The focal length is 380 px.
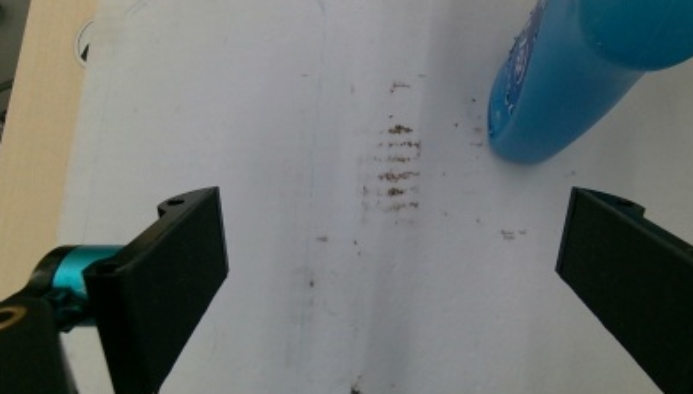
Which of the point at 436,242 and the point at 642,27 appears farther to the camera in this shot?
the point at 436,242

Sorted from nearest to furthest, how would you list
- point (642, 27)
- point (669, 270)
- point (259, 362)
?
point (669, 270), point (642, 27), point (259, 362)

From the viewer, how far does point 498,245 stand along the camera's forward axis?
0.819ft

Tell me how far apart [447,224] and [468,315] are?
0.060 meters

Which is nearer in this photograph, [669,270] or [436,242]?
[669,270]

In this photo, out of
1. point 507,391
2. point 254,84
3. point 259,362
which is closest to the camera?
point 507,391

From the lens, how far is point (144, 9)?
32.0 centimetres

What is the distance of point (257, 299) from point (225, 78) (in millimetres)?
168

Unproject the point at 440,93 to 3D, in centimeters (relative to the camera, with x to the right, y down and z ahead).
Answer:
(6.7, -7.3, 27.0)

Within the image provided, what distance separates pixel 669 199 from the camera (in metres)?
0.237

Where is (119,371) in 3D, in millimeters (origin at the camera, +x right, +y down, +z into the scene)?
(-40, 31, 69)

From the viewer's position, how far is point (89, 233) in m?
0.301

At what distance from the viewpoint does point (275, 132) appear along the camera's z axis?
286mm

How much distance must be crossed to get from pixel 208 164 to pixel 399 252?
15.7 centimetres

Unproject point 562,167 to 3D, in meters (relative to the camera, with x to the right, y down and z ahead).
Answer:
(0.144, -0.019, 0.250)

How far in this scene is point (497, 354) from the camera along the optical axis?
0.790 ft

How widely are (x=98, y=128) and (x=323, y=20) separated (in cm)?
20.0

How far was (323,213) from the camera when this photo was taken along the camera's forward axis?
272 millimetres

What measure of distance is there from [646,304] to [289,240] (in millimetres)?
226

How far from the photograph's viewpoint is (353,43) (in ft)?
0.937

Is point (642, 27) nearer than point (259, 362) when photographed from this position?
Yes

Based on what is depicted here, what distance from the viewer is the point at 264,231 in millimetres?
277

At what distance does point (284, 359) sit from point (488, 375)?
13.4 cm
